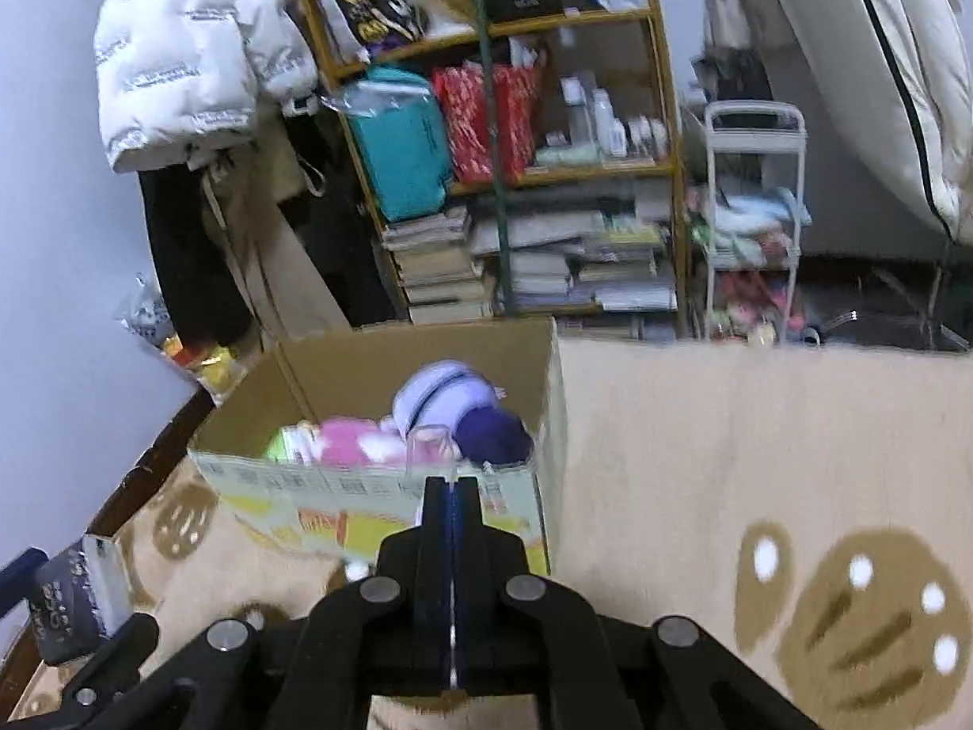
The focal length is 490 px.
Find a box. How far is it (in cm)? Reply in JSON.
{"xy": [329, 511], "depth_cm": 29.2}
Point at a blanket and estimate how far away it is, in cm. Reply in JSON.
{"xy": [853, 518], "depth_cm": 24.7}
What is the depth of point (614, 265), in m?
1.056
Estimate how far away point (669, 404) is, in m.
0.393
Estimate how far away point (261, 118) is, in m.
0.870
